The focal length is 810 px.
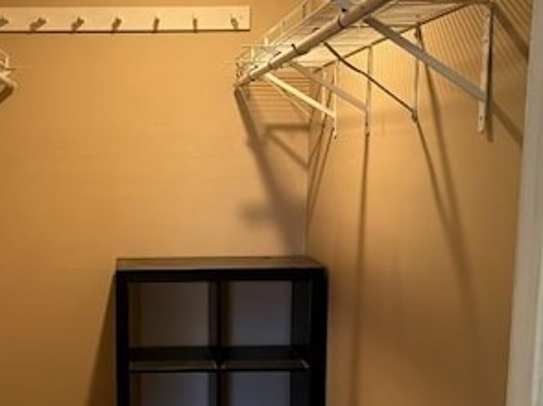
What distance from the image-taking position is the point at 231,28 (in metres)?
3.56

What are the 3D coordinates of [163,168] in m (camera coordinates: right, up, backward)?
(-0.47, 0.15, -3.56)

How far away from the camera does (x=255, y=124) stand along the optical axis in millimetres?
3600

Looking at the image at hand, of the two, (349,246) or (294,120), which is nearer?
(349,246)

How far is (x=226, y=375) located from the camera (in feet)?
11.4

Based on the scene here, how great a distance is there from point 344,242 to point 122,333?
0.93 meters

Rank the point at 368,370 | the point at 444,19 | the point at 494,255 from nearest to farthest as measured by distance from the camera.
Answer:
the point at 494,255 < the point at 444,19 < the point at 368,370

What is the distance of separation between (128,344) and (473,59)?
1.80 metres

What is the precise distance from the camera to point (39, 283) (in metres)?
3.51

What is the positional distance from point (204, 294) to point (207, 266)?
334mm

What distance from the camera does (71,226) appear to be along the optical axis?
3.51m

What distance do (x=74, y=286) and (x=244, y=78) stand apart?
116 centimetres

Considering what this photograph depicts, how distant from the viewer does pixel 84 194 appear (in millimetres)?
3515

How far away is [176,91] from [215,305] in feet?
3.09

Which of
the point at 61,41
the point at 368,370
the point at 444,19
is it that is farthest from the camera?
the point at 61,41

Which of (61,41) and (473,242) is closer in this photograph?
(473,242)

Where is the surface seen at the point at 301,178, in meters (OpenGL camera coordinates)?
(0.13, 0.10, -3.65)

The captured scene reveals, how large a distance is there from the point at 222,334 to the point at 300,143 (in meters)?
0.90

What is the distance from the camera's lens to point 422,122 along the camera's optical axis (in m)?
2.31

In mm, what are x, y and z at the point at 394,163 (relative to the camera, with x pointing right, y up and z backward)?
(357, 112, -2519)

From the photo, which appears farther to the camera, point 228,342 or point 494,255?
point 228,342

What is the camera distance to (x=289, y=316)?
363cm

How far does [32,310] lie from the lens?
3.51 m
